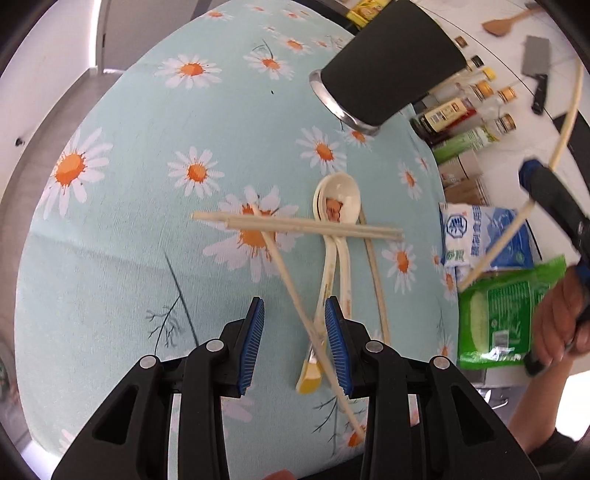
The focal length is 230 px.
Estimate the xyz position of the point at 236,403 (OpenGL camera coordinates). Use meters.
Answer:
(-0.034, -0.090, -0.106)

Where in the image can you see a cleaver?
(534, 70)

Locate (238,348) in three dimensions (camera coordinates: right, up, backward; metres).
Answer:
(-0.022, -0.038, -0.078)

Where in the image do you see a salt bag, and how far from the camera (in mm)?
[486,236], 260 mm

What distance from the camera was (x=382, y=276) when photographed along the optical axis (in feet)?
0.638

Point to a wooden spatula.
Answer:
(497, 26)

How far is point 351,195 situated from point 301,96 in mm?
130

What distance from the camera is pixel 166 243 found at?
0.361 ft

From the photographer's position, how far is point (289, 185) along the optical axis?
165mm

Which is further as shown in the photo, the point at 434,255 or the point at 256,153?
the point at 434,255

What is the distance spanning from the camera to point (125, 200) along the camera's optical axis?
0.332 ft

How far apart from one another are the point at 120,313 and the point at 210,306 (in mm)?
52

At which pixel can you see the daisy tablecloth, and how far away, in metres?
(147, 221), 0.106 metres

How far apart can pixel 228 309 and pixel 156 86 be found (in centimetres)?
18.0

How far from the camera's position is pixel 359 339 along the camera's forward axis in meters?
0.084

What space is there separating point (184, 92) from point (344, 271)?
7.33 inches

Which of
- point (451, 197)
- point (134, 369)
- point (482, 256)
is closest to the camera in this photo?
point (134, 369)

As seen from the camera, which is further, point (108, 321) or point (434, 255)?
point (434, 255)

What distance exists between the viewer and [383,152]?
258 millimetres

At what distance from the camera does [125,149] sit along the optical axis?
10.5cm

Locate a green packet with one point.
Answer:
[497,317]

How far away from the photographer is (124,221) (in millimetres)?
99
